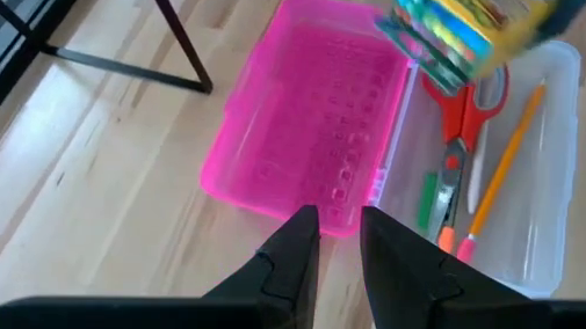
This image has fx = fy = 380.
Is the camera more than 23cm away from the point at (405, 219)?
yes
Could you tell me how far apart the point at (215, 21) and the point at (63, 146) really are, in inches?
7.7in
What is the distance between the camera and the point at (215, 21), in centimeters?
40.3cm
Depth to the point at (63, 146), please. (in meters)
0.365m
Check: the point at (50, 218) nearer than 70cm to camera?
yes
